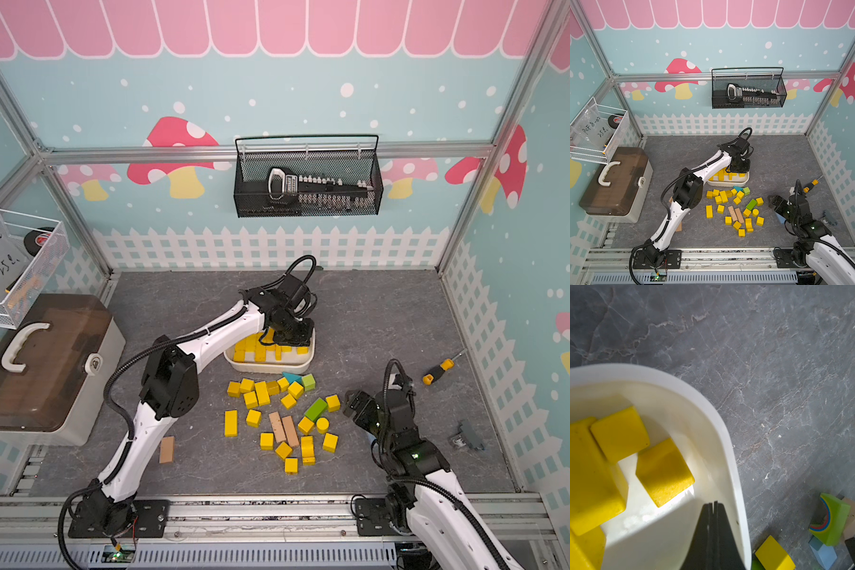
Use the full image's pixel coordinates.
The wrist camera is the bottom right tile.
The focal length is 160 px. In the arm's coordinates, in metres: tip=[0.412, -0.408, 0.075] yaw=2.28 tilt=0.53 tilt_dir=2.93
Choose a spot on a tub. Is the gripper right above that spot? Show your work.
Tub: at (703, 403)
Where the gripper would land: (686, 473)
Offset right in the picture ≈ -0.008 m (measured parallel to the ground, though from here the point appears right of the landing spot)
Offset up in the picture ≈ 0.062 m
Picture right, in the arm's axes = (cos(yaw), sin(yaw)) = (cos(2.28), sin(2.28)) = (-0.651, 0.759)
Picture up, in the arm's axes = (-sin(yaw), cos(yaw)) = (-0.759, -0.651)
Move = offset right × picture right + offset up × picture up = -0.008 × (-0.651, 0.759) + 0.062 × (-0.759, -0.651) = (-0.042, -0.046) m
Goal = tip + move = (0.412, -0.408) + (-0.042, -0.046) = (0.370, -0.454) m
Length of the move = √((-0.042)² + (-0.046)²) = 0.062 m
Lined up (within 0.02 m)? 0.062 ≥ 0.02, so no
